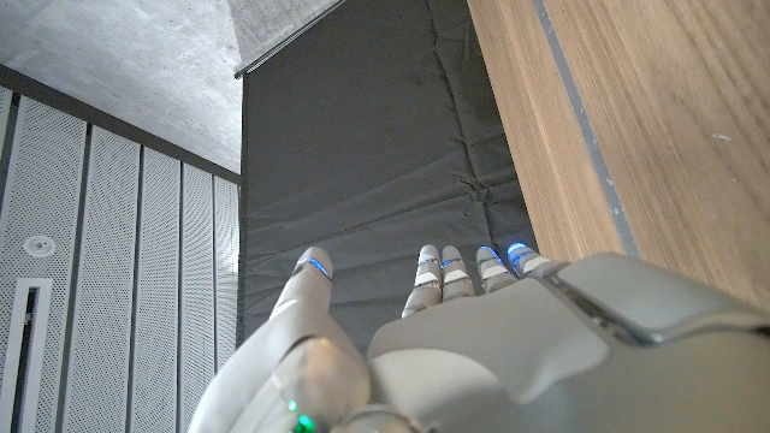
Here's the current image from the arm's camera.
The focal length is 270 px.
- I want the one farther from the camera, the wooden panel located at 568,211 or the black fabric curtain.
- The black fabric curtain
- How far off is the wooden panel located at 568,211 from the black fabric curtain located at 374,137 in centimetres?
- 56.1 cm
